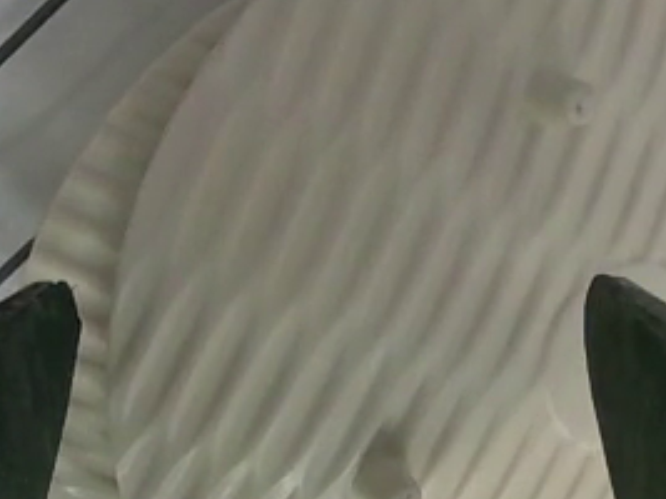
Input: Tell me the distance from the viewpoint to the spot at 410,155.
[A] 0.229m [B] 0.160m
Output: [B]
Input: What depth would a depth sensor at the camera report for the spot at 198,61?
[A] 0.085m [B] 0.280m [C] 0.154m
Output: [C]
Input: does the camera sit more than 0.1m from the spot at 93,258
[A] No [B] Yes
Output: [B]
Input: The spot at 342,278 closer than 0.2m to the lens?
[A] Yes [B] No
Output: [A]
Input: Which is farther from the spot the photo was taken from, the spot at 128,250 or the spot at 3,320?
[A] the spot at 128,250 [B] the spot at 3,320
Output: [A]
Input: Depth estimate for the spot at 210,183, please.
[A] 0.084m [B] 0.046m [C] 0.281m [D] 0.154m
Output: [D]
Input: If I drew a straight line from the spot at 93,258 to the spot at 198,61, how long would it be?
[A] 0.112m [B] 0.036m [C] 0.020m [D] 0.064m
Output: [B]
